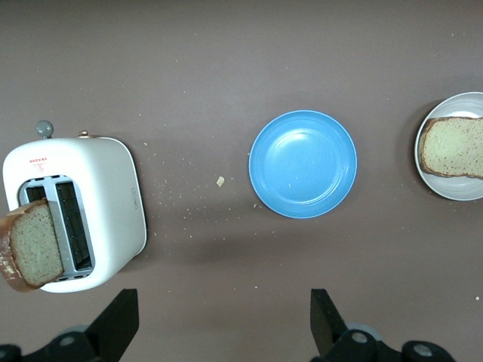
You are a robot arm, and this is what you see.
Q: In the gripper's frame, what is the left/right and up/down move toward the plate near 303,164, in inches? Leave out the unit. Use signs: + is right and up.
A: 4.7, 2.6
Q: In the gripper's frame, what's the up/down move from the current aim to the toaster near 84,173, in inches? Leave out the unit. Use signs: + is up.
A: 2.2
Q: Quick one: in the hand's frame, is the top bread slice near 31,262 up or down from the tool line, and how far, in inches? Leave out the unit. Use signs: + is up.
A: -2.0
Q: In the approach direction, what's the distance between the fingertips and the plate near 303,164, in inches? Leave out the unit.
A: 15.4
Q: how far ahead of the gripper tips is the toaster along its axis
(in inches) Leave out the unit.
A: 9.4
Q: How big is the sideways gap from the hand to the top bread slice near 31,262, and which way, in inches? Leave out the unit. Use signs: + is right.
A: -10.0
